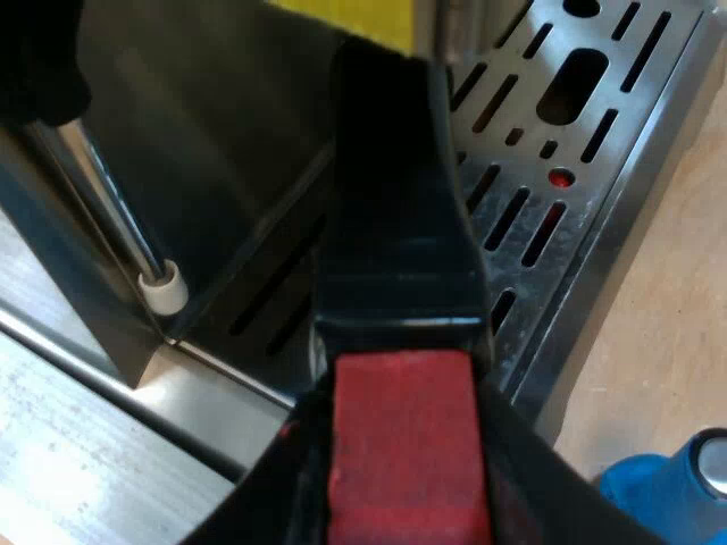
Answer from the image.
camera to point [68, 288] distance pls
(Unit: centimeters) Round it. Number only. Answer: 20
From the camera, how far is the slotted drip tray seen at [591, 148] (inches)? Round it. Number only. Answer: 12
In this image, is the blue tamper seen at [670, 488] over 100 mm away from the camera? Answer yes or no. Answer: Yes
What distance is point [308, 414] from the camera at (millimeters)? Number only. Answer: 104
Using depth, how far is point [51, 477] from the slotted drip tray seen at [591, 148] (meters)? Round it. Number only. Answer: 0.24
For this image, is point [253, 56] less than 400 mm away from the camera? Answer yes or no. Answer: Yes
